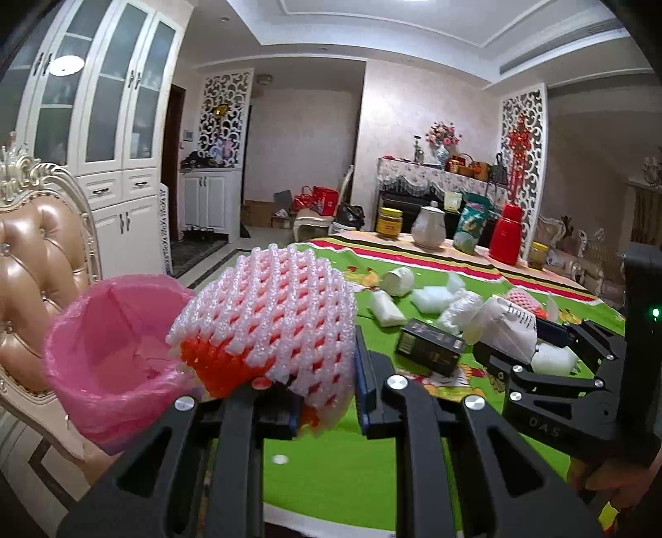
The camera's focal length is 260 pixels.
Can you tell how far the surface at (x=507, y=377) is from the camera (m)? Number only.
0.125
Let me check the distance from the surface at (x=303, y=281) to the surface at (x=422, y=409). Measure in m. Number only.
0.070
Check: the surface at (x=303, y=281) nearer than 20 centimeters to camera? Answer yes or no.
yes
